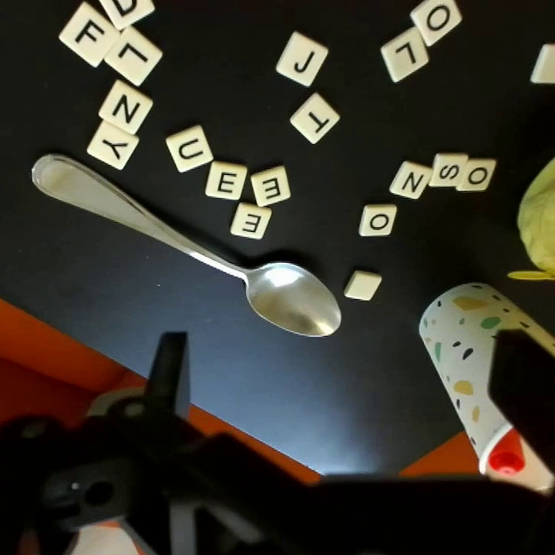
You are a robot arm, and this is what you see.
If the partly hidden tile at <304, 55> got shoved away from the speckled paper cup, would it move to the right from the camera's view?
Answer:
no
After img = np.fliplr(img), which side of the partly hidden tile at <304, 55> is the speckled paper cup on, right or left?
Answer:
left
